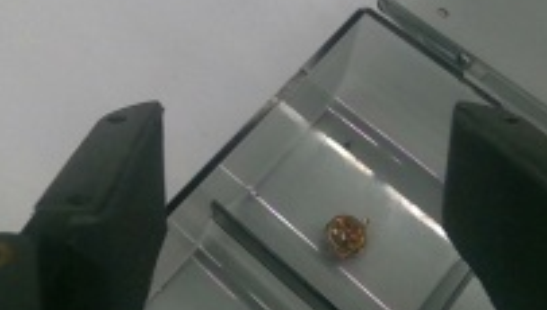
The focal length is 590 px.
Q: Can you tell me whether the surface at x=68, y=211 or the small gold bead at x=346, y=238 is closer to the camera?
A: the surface at x=68, y=211
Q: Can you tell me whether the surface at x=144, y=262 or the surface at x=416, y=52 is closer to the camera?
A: the surface at x=144, y=262
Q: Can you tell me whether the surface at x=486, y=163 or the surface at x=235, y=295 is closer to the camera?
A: the surface at x=486, y=163
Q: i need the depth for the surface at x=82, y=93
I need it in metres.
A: 0.189 m
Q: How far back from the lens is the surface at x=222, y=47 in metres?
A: 0.197 m
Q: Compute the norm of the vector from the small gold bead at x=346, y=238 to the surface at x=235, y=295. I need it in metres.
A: 0.035 m
